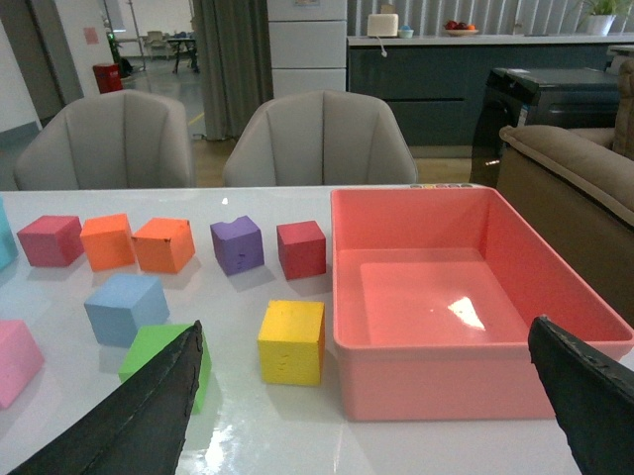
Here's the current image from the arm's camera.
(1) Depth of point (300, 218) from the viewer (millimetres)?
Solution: It's 747 millimetres away.
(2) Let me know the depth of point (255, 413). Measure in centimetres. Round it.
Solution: Somewhere near 38 centimetres.
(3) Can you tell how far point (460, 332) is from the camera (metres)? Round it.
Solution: Point (460, 332) sits about 0.47 metres away.
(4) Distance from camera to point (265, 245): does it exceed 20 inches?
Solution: yes
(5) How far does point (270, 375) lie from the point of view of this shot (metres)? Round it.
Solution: Looks like 0.41 metres.
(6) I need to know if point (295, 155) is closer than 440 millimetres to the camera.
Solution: no
